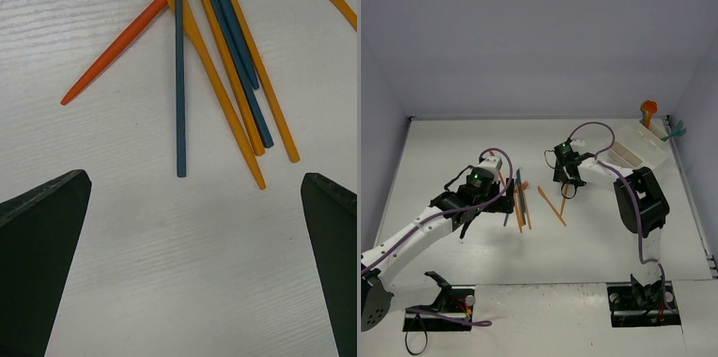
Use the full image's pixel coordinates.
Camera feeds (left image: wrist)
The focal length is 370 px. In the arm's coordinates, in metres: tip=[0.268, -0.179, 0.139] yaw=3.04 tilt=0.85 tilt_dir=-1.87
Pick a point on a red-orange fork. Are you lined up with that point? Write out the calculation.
Red-orange fork: pixel (146, 15)
Going straight down, the gripper lands at: (165, 150)
Gap right in the picture ≈ -0.015 m
Gap up in the picture ≈ 0.095 m
Picture right, in the arm's axes = (cos(yaw), sin(yaw)) = (cos(3.04), sin(3.04)) = (-0.995, 0.101)
Picture up, in the arm's axes = (-sin(yaw), cos(yaw)) = (-0.101, -0.995)
Move = gap right × picture right + gap up × picture up = -0.015 × (-0.995, 0.101) + 0.095 × (-0.101, -0.995) = (0.005, -0.096) m
Target = tip + move = (0.268, -0.179) + (0.005, -0.096) = (0.273, -0.275) m
Length of the move = √(0.005² + (-0.096)²) = 0.096 m
Lined up (within 0.02 m)? 0.096 ≥ 0.02, so no
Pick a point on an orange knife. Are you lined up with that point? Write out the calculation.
Orange knife: pixel (353, 15)
Going straight down, the gripper lands at: (165, 150)
Gap right in the picture ≈ 0.144 m
Gap up in the picture ≈ 0.104 m
Picture right, in the arm's axes = (cos(yaw), sin(yaw)) = (cos(3.04), sin(3.04)) = (-0.995, 0.101)
Picture up, in the arm's axes = (-sin(yaw), cos(yaw)) = (-0.101, -0.995)
Move = gap right × picture right + gap up × picture up = 0.144 × (-0.995, 0.101) + 0.104 × (-0.101, -0.995) = (-0.154, -0.089) m
Target = tip + move = (0.268, -0.179) + (-0.154, -0.089) = (0.114, -0.268) m
Length of the move = √((-0.154)² + (-0.089)²) = 0.178 m
Lined up (within 0.02 m)? 0.178 ≥ 0.02, so no
